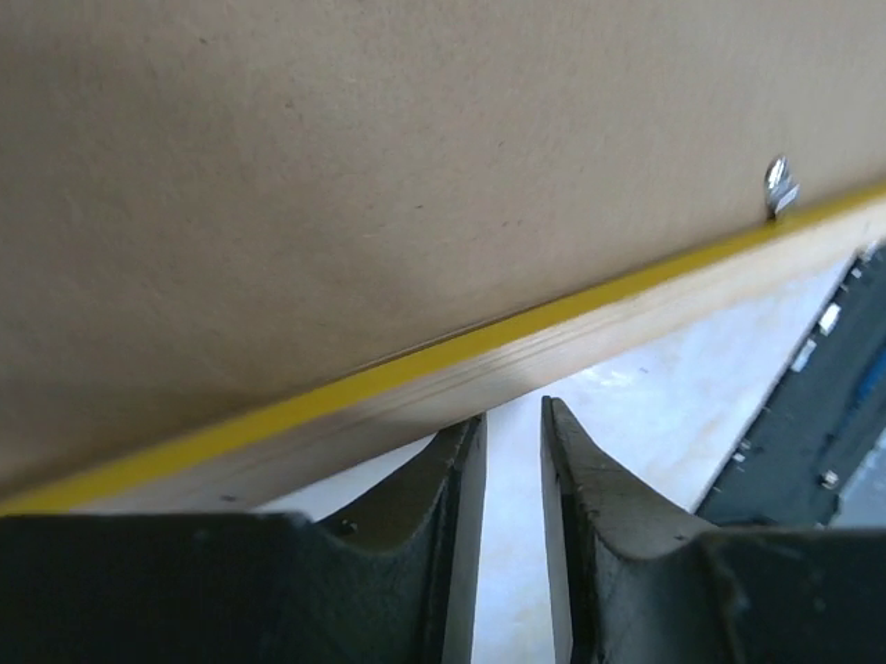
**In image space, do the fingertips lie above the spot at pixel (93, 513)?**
yes

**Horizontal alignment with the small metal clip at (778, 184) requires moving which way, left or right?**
right

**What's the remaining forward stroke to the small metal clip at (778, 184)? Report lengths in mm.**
60

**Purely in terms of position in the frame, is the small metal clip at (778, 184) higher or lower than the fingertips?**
higher

